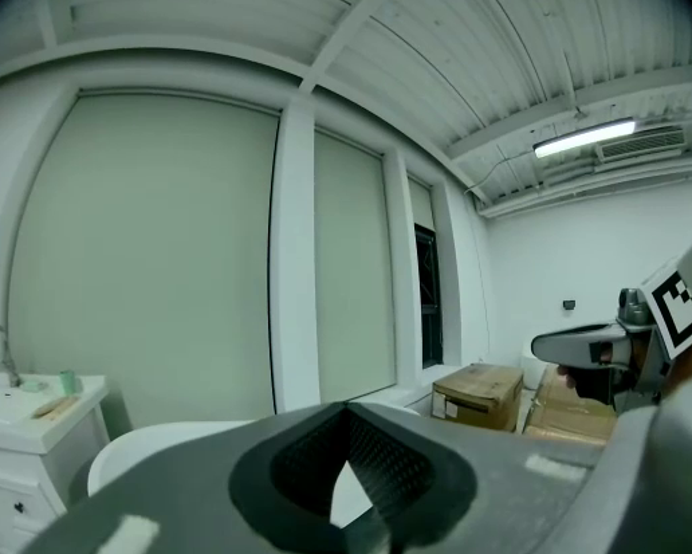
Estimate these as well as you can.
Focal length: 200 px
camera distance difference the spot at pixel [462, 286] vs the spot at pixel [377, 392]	0.60 m
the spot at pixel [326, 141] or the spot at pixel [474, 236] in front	the spot at pixel [326, 141]
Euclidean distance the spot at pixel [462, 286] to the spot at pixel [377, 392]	1.38 m
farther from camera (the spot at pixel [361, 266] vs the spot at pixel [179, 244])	the spot at pixel [361, 266]
